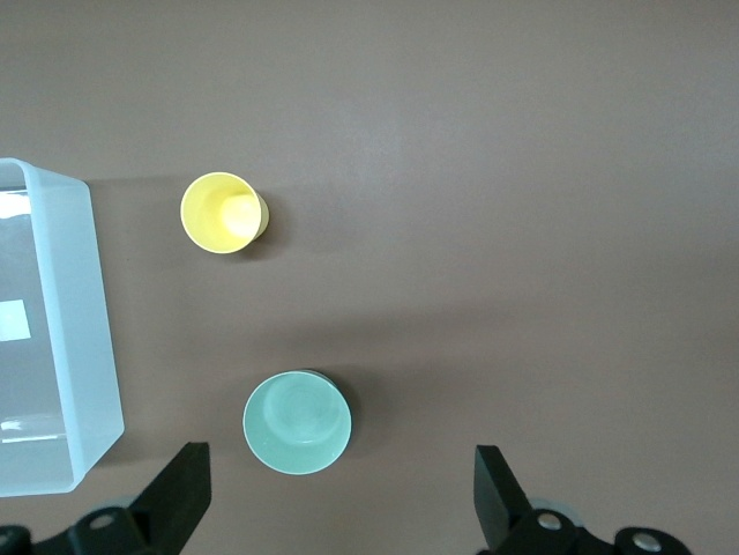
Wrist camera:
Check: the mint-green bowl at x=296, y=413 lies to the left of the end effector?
yes

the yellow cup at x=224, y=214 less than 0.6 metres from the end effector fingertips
yes

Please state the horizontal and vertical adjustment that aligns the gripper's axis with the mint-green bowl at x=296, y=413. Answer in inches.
3.3 inches to the left; 5.1 inches down

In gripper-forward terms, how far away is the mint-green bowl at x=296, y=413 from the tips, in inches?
approx. 14.5 inches

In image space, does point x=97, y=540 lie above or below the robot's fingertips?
below

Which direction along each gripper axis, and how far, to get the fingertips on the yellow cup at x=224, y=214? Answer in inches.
6.1 inches to the left; 4.3 inches up; 13.6 inches forward

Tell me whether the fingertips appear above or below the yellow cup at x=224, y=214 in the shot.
below

